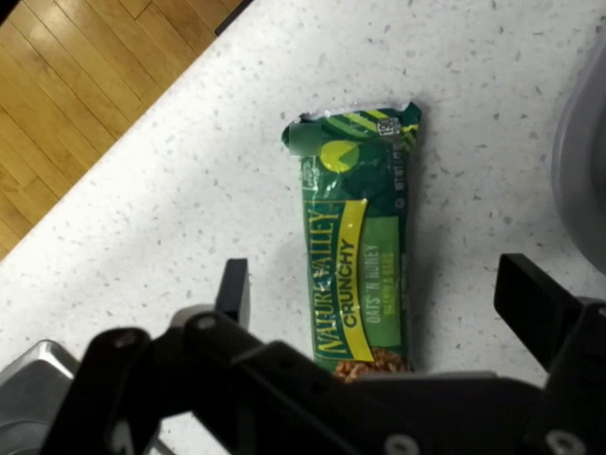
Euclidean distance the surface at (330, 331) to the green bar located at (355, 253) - 36 millimetres
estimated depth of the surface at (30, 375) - 239 millimetres
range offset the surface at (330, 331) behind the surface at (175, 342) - 75 millimetres
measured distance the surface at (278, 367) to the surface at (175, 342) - 37 millimetres
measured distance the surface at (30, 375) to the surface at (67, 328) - 35 millimetres
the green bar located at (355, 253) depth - 177 millimetres
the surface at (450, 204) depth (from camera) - 190 millimetres
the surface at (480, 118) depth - 179 millimetres
